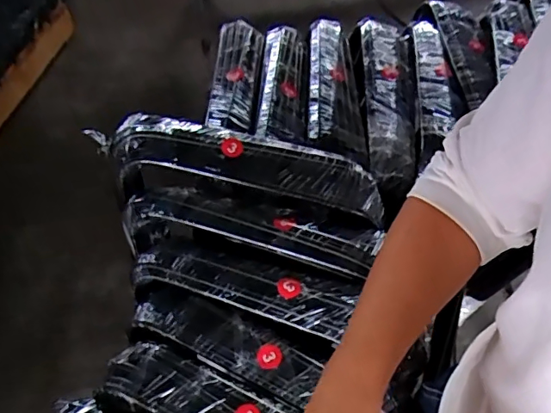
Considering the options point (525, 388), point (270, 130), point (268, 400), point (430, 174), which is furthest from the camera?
point (270, 130)

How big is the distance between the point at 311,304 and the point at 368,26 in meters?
0.479

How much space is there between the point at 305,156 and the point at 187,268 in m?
0.192

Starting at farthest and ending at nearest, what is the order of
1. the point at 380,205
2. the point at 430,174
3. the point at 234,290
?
the point at 380,205 > the point at 234,290 > the point at 430,174

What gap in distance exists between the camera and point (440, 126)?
25.62 inches

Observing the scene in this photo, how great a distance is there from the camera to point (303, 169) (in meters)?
0.589

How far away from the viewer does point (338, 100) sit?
2.285 feet

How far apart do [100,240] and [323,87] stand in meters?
1.490

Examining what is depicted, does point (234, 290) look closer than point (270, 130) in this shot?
Yes

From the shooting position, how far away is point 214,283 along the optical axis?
1.754 ft

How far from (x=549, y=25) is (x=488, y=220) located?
0.128 m

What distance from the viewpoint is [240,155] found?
0.588m

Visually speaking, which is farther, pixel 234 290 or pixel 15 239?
pixel 15 239

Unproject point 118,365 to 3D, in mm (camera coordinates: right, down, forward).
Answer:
(-166, 168, 513)

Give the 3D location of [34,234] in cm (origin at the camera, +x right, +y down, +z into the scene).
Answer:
(-88.6, 11.0, 185.7)

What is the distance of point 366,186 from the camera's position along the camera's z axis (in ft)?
1.955

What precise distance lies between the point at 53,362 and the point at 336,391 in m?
1.182

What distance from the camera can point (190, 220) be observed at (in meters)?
0.569

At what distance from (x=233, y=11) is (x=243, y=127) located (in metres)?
2.021

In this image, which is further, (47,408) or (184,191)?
(47,408)

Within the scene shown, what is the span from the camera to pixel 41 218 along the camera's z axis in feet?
6.222

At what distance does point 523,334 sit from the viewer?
0.238 m

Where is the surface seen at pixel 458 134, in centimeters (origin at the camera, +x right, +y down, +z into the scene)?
(13.4, -5.1, 36.6)
